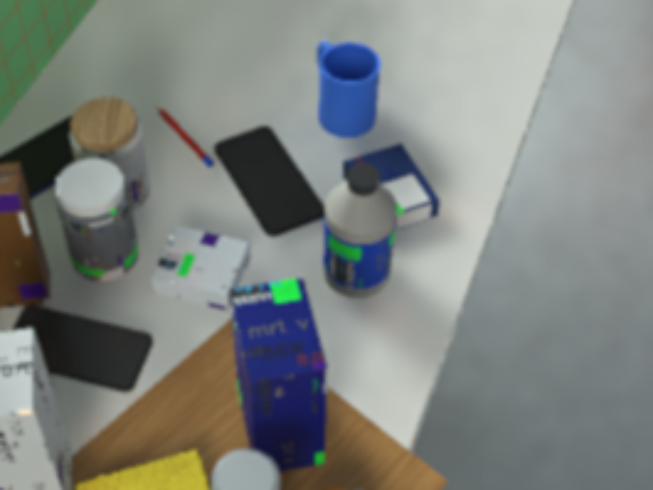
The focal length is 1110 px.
Check the photo: how much farther is the surface at (x=321, y=176) than the bottle near (x=358, y=235)?
A) 0.183 metres B) 0.088 metres C) 0.800 metres D) 0.383 metres
A
The box near (x=200, y=267) from the surface at (x=333, y=286), distance?
A) 0.137 metres B) 0.072 metres C) 0.038 metres
A
From the camera's point of view, which is nearer: the surface at (x=264, y=427) or the surface at (x=417, y=363)?
A) the surface at (x=264, y=427) B) the surface at (x=417, y=363)
A
depth of the box near (x=200, y=267)
A) 0.539 metres B) 1.120 metres
B
What's the additional depth of the surface at (x=363, y=104) compared with the surface at (x=356, y=225)?
A) 0.101 metres B) 0.186 metres
B
How far into the scene is the surface at (x=218, y=296), counting from the camera?
A) 0.530 metres B) 1.104 metres
B
How far is it from the surface at (x=363, y=104) over to the surface at (x=218, y=296)?
A) 0.153 metres B) 0.289 metres C) 0.547 metres
B
